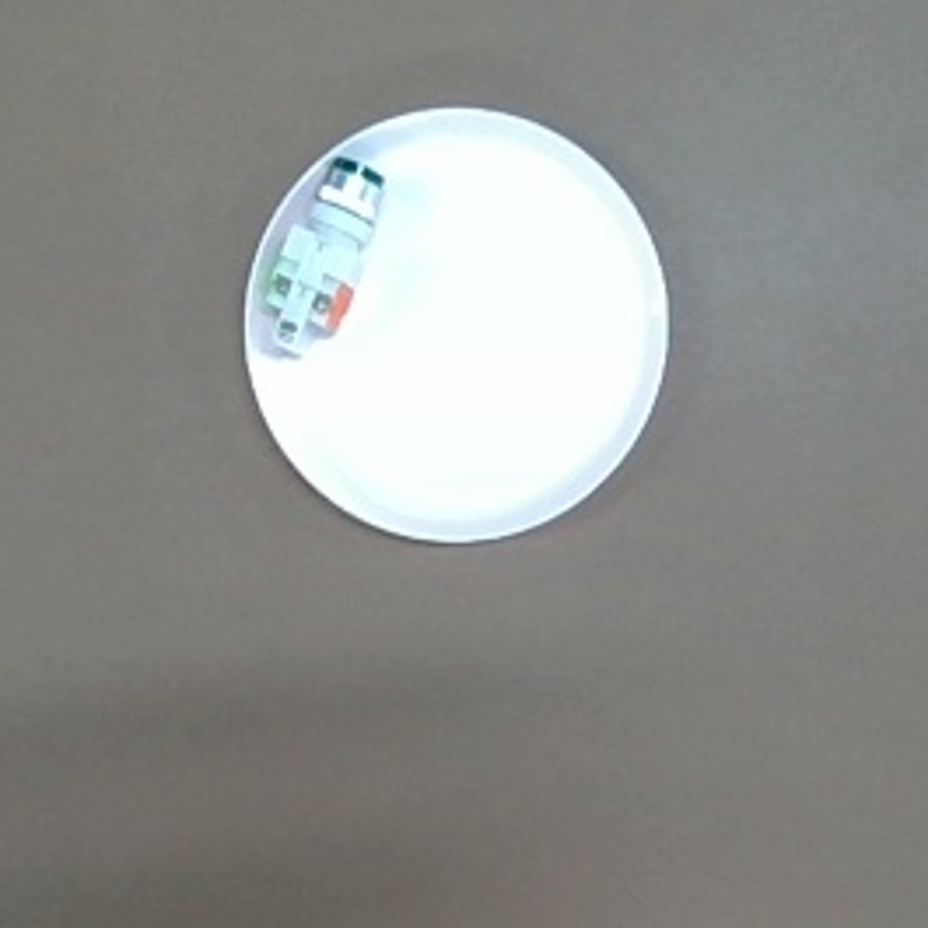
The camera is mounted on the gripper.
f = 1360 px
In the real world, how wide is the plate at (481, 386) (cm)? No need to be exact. My estimate is 18 cm.
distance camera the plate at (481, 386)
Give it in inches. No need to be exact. The camera is 24 in from the plate at (481, 386).
